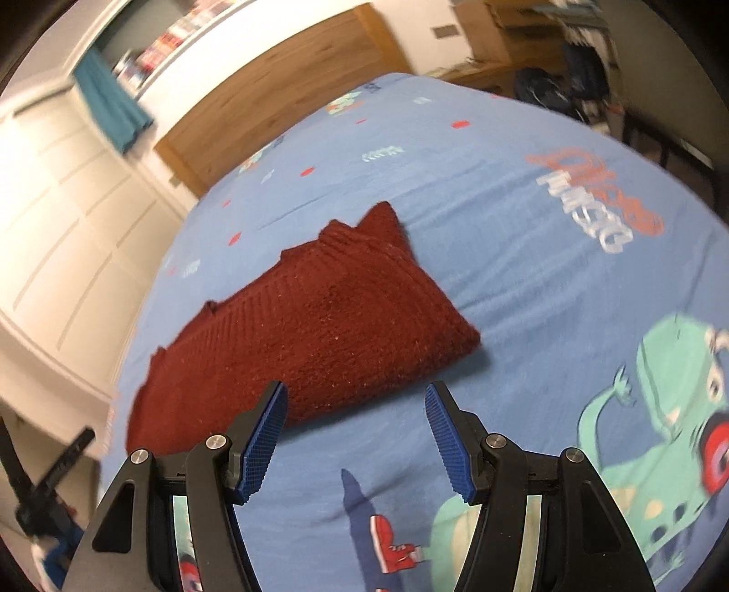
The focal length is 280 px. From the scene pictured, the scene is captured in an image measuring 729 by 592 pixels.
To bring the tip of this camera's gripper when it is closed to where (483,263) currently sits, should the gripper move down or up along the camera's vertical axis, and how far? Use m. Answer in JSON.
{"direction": "up", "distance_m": 0.080}

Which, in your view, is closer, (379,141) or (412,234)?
(412,234)

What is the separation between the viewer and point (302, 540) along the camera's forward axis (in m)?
0.164

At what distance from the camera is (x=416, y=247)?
0.999 ft

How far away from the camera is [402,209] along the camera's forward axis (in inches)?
14.11

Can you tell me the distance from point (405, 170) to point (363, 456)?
41.6 centimetres

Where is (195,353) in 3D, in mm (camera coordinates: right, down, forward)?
(-226, 60, 343)

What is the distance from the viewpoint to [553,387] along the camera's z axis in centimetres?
15.8

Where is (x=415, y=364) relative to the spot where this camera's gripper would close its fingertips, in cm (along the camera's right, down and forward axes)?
(3.7, 0.0, 5.9)

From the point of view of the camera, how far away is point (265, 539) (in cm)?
17.4

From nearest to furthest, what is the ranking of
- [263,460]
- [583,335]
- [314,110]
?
1. [263,460]
2. [583,335]
3. [314,110]

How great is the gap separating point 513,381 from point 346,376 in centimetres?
12.4

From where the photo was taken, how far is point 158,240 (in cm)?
148.2

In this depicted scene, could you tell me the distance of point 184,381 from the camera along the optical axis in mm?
321

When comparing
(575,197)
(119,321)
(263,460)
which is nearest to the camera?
(263,460)

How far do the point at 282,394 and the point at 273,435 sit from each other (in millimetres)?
20

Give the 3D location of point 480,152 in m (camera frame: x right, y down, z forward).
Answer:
(0.188, -0.245, 0.362)

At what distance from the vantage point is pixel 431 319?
0.191m

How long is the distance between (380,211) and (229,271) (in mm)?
347

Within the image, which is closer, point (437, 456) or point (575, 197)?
point (437, 456)

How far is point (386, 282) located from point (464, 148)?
32.3 cm

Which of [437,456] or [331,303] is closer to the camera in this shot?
[437,456]

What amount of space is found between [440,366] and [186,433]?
0.291m

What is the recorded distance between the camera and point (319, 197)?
1.661ft

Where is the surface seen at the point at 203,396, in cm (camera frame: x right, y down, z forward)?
(-18.0, 10.0, 28.2)

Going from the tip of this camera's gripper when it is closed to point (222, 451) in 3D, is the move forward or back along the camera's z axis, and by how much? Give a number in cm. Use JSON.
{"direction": "back", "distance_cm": 6.0}

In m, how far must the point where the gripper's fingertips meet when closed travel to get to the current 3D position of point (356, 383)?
0.075
